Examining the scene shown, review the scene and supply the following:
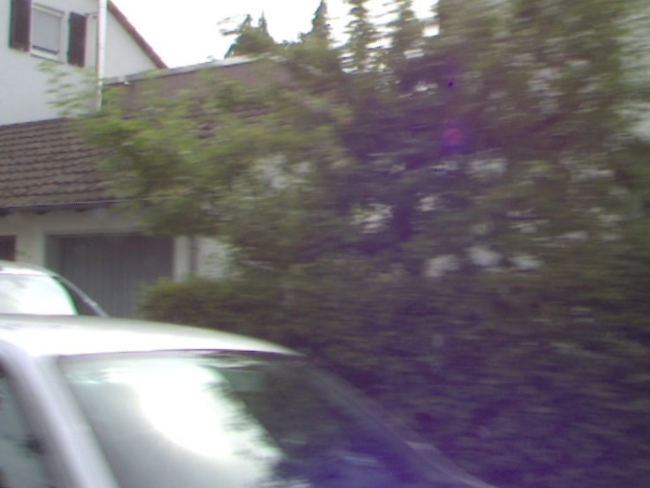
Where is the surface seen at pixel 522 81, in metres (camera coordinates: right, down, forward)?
(1.28, -1.01, 5.86)

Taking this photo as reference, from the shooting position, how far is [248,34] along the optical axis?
6.27 meters

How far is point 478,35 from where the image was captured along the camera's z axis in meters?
5.00

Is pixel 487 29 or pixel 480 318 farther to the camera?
pixel 487 29

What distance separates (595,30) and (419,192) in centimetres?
155

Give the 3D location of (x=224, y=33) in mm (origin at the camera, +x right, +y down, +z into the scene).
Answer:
(-653, -1348, 6248)

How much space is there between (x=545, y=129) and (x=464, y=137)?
1.83ft

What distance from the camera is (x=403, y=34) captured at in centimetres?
492

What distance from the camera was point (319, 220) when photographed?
644 cm

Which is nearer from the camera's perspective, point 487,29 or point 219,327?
point 487,29

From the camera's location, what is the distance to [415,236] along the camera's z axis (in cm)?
636

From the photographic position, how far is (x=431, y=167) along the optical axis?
6.15 meters

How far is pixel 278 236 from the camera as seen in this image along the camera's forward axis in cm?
630

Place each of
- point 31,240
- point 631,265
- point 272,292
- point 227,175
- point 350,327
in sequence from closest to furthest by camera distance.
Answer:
1. point 631,265
2. point 350,327
3. point 272,292
4. point 227,175
5. point 31,240

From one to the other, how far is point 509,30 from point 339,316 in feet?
6.44

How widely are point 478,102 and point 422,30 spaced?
4.60ft

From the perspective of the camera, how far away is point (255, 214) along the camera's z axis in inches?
260

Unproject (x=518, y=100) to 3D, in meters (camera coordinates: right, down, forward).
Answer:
(1.29, -0.92, 6.04)

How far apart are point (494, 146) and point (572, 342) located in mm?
1546

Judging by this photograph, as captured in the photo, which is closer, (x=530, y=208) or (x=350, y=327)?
(x=350, y=327)

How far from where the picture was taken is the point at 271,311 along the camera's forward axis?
19.5 ft

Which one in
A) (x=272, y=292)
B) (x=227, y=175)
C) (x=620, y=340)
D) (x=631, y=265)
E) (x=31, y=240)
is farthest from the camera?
(x=31, y=240)

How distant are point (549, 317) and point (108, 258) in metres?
8.06
